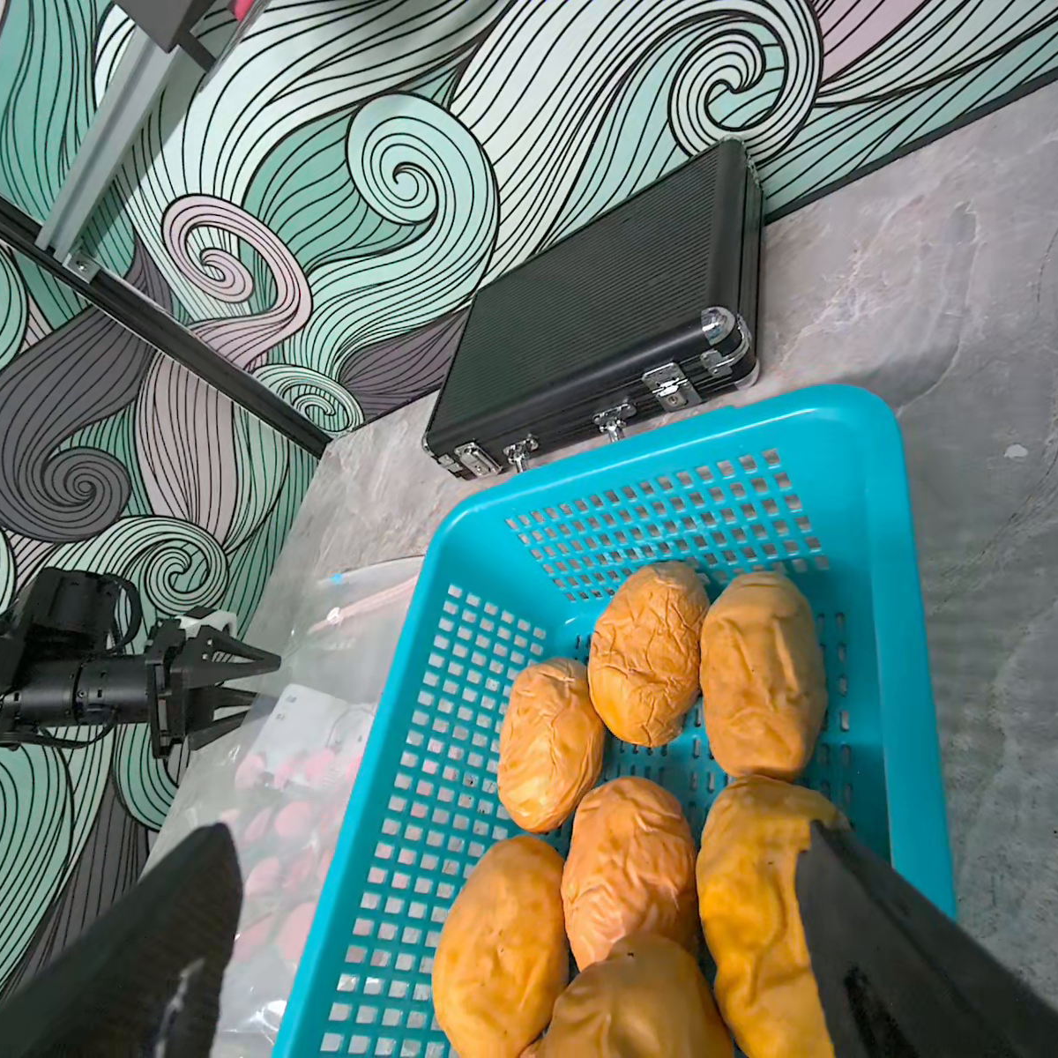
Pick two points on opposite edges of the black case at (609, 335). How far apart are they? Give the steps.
Real span: about 31.4 cm
Endpoints: (425, 448), (759, 245)
Span in the image = sqrt((759 - 425)^2 + (448 - 245)^2) = 391 px
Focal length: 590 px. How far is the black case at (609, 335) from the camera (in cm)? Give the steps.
Depth = focal length * real span / span in the image = 590 * 31.4 / 391 = 47.4 cm
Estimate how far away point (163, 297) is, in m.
0.793
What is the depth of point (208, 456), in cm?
86.0
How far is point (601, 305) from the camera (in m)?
0.467
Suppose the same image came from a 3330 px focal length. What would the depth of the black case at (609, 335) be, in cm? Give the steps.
Depth = focal length * real span / span in the image = 3330 * 31.4 / 391 = 267.4 cm
